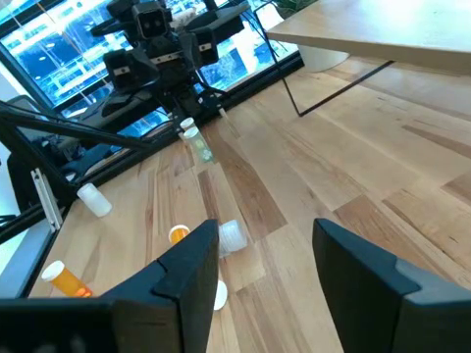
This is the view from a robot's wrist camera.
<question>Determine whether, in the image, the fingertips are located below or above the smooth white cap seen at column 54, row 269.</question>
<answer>above</answer>
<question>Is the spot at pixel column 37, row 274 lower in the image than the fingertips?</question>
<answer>yes</answer>
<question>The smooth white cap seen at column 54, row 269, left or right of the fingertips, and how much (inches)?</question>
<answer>left by 9.4 inches</answer>
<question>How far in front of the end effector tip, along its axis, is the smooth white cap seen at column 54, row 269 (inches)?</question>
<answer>around 8.8 inches</answer>
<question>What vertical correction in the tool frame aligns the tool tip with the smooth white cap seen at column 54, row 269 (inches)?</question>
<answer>down by 7.3 inches</answer>
